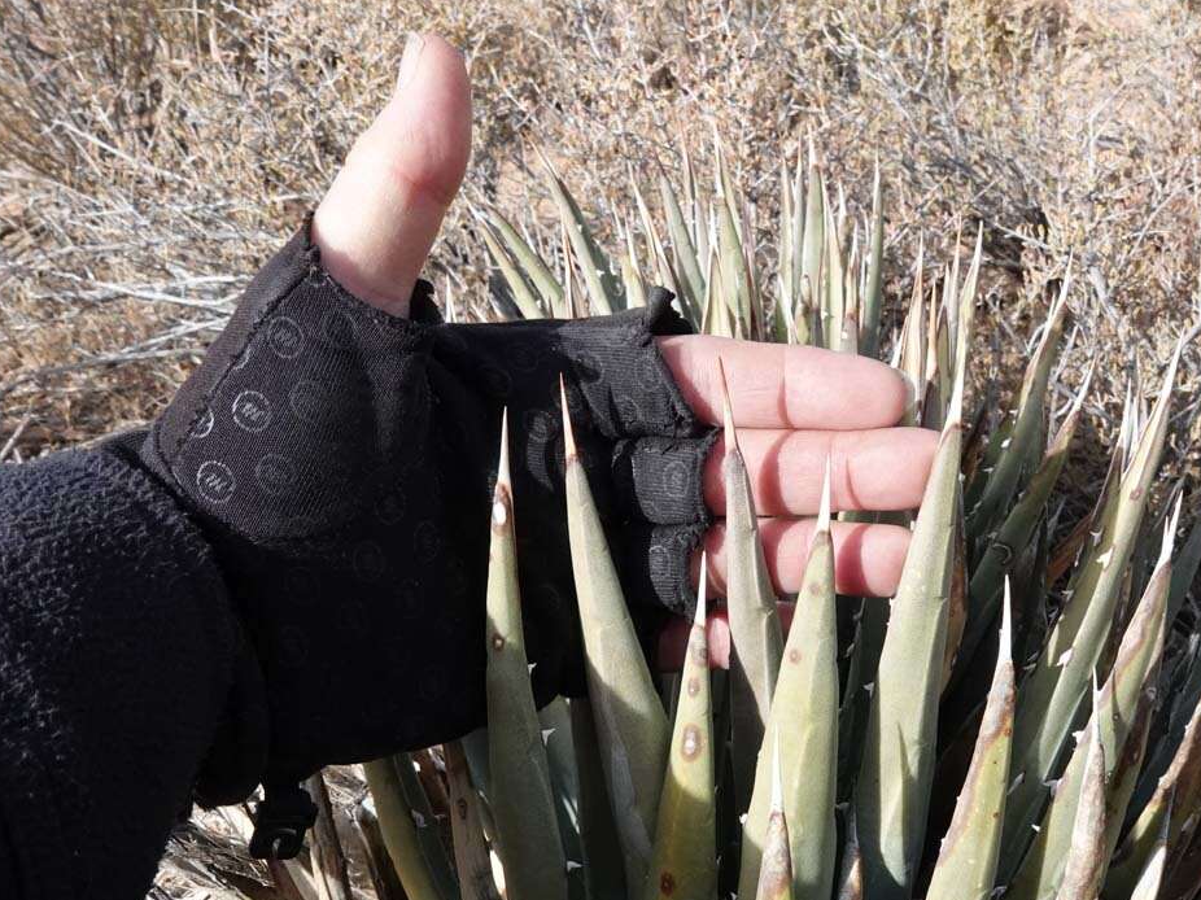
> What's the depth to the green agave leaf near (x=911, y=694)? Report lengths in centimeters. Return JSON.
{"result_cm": 45.1}
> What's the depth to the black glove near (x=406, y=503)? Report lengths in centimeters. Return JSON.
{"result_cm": 49.7}
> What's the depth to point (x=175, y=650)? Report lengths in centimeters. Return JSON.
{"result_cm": 45.0}
